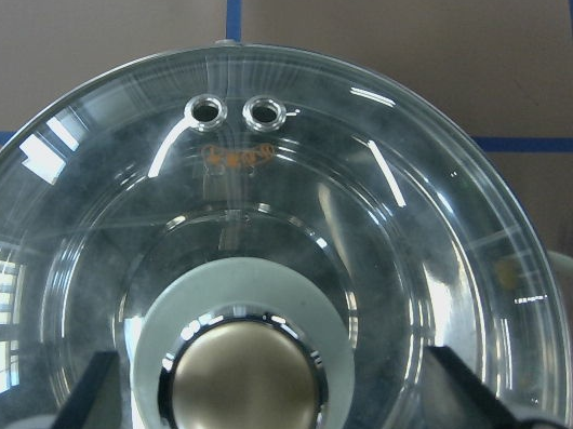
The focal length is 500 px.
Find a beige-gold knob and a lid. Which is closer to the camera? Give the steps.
Beige-gold knob: pixel (244, 380), depth ~ 12.8 cm
Lid: pixel (254, 172), depth ~ 20.3 cm
Depths: 12.8 < 20.3
Closer: beige-gold knob
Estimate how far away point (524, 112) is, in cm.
33.4
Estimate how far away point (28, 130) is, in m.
0.191
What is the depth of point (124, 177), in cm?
20.5
